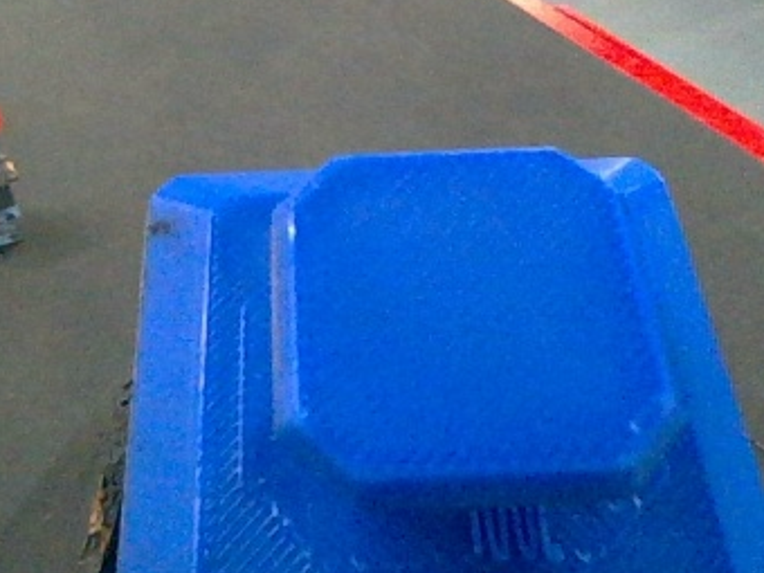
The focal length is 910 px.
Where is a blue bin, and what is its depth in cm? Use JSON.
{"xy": [342, 428], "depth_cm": 6.0}
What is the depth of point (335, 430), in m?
0.060
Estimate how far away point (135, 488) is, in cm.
6.5
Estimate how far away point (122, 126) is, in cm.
58.6
